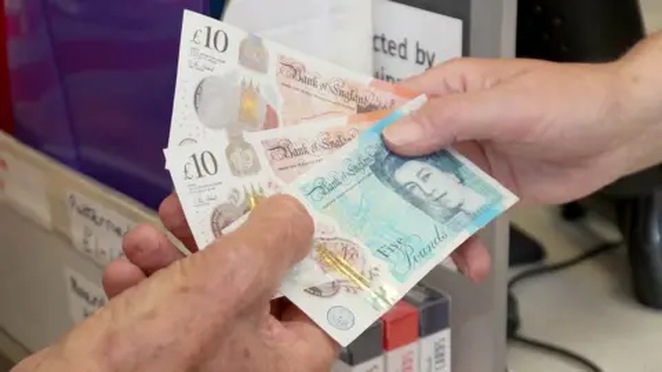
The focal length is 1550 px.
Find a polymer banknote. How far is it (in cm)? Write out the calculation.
Position in the image: (382, 226)
Opposite edges: (291, 301), (462, 157)
Size in pixels = √((462 - 291)² + (301 - 157)²) = 224 px
True size ≈ 11.0 cm
Depth = focal length · true size / size in pixels = 1550 · 11.0 / 224 = 76.1 cm
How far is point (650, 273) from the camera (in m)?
0.978
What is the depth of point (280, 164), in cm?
77.7
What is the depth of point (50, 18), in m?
1.011
